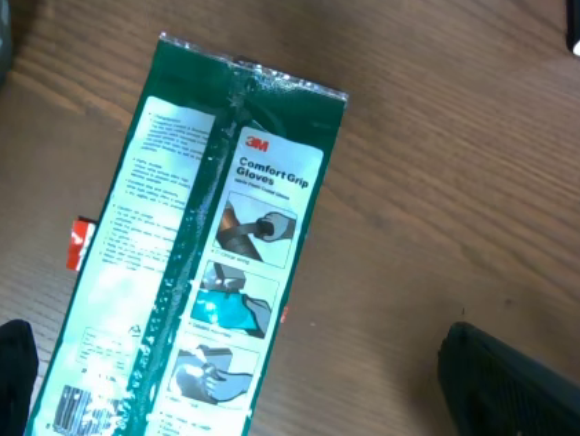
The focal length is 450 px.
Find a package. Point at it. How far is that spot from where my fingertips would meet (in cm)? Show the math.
Where the fingertips would meet: pixel (230, 347), depth ≈ 9.5 cm
Package: pixel (159, 362), depth ≈ 28.5 cm
Forward = object depth - fingertip depth = 28.5 - 9.5 = 19.0 cm
Right of the fingertips ≈ -4.8 cm
Down from the fingertips ≈ 7.7 cm
Total distance = √(forward² + right² + down²) = √(19.0² + (-4.8)² + 7.7²) = 21.1 cm
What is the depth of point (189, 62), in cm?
31.8
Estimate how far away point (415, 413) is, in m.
0.322
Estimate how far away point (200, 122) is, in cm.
30.8
